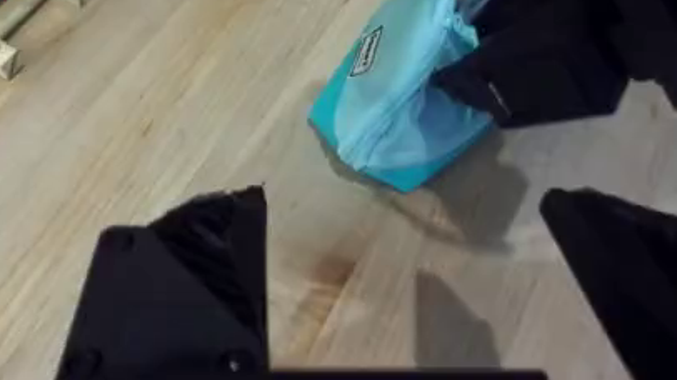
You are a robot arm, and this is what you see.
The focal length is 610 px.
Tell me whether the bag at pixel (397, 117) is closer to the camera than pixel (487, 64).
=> nope
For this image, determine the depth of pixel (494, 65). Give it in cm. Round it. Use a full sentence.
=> The range from the camera to pixel (494, 65) is 24 centimetres.
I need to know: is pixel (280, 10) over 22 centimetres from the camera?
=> yep
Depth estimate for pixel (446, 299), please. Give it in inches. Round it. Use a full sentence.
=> The camera is separated from pixel (446, 299) by 14 inches.
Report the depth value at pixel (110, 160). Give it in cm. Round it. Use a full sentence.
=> Along the camera's viewing axis, pixel (110, 160) is 34 centimetres out.
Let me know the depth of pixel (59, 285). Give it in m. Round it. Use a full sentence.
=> Pixel (59, 285) has a depth from the camera of 0.31 metres.
